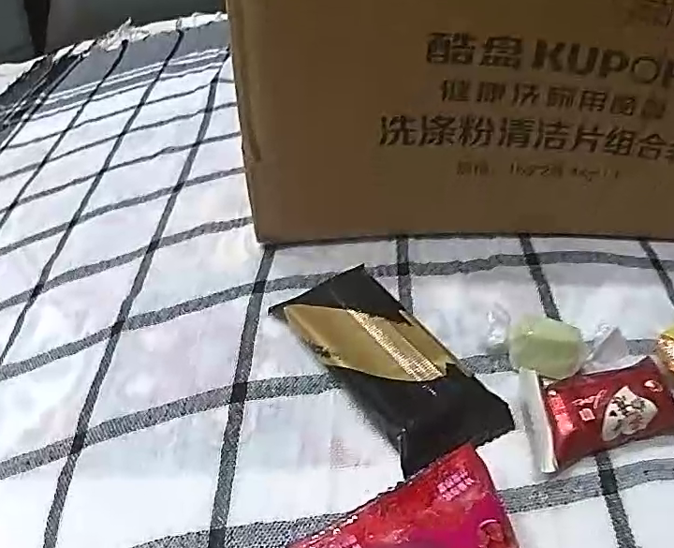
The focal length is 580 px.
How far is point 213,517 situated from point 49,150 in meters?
0.330

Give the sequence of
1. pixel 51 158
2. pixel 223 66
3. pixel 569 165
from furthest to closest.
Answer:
pixel 223 66
pixel 51 158
pixel 569 165

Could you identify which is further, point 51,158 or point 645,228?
point 51,158

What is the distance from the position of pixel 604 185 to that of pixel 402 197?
8.7 cm

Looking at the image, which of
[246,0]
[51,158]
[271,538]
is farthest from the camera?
[51,158]

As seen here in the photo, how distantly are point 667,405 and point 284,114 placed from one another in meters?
0.168

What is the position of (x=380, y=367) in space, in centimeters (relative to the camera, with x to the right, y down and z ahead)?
(1.4, 3.0, 18.4)

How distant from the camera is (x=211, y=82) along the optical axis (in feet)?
1.427

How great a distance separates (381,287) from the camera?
0.215 meters

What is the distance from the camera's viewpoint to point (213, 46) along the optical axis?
52.1 cm

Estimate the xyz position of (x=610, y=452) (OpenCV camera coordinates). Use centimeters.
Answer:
(8.8, 5.5, 16.4)

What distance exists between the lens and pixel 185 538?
0.154 meters

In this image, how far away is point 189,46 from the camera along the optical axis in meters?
0.535

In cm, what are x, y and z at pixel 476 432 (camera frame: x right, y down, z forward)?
(4.3, 4.9, 16.9)

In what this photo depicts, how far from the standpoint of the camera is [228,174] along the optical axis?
312 millimetres

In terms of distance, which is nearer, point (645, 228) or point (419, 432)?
point (419, 432)

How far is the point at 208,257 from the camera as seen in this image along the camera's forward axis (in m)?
0.255

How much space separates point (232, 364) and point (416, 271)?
84 millimetres

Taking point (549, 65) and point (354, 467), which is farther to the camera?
point (549, 65)

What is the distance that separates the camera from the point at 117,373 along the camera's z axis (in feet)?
0.680

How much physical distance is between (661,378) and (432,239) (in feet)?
0.388

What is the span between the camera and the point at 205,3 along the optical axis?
0.656m

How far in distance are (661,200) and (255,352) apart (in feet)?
0.620
